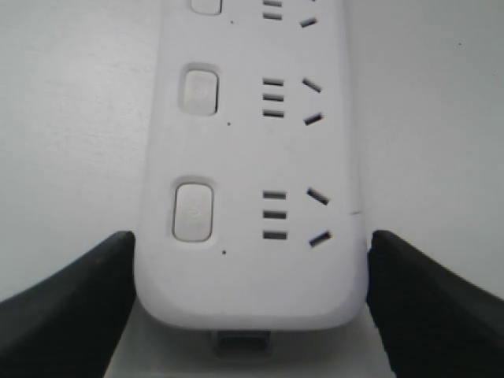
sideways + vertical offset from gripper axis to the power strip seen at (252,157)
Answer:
It's 0.1cm to the left and 3.2cm up.
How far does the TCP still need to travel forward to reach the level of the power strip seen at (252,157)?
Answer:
1.8cm forward.
